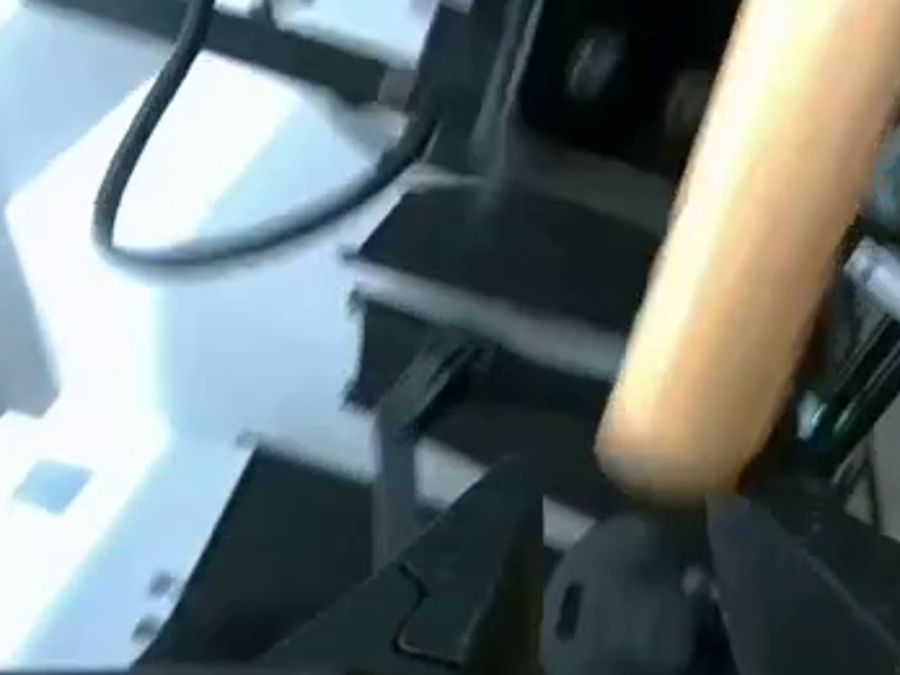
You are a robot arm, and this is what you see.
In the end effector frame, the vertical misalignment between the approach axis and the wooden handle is 4.4 cm up.
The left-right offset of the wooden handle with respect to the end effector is 1.2 cm to the right.
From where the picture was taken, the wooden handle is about 8.1 cm away.
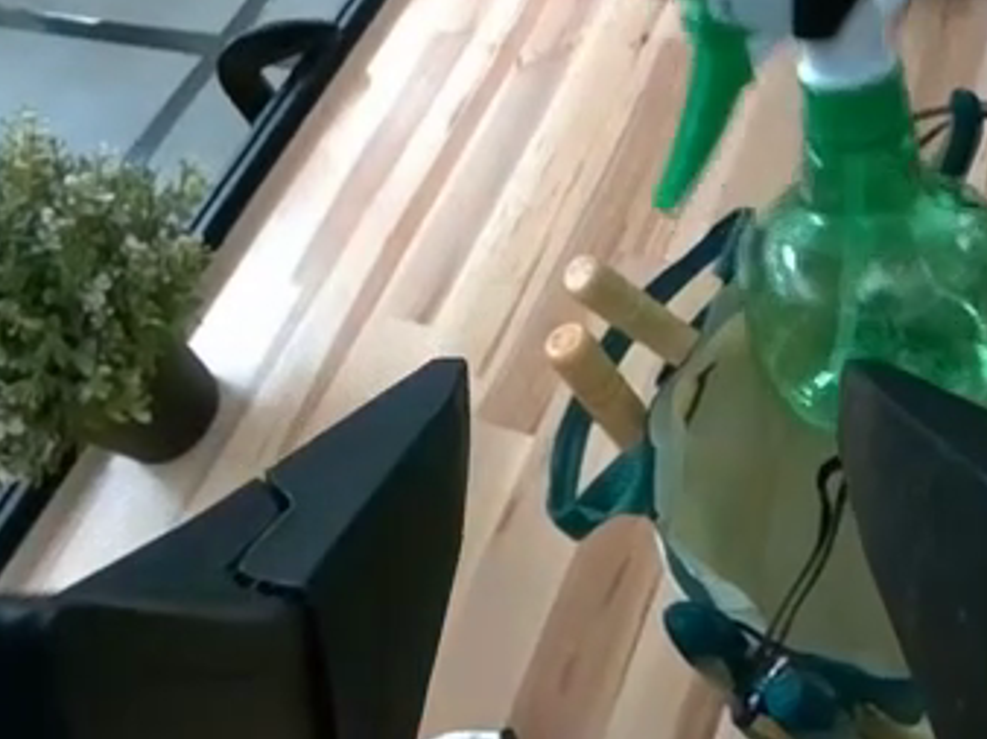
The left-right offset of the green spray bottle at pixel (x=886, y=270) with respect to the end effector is 8.7 cm to the right.
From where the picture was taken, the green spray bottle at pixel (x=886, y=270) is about 28.6 cm away.
